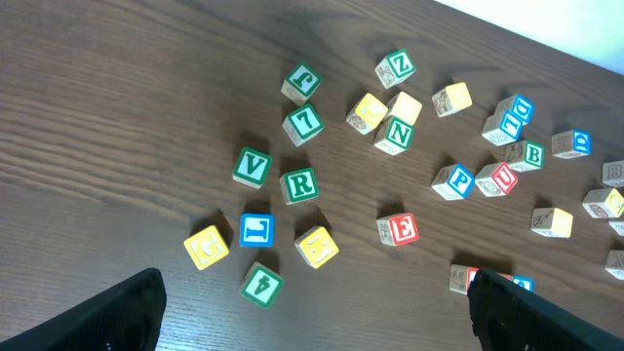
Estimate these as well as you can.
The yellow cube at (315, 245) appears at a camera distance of 0.307 metres.
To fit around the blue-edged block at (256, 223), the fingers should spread 0.031 metres.
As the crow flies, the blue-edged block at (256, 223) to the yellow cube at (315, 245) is 0.060 metres.
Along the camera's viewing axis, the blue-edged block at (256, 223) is 0.297 metres out.
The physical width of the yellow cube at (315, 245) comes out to 0.033 metres.
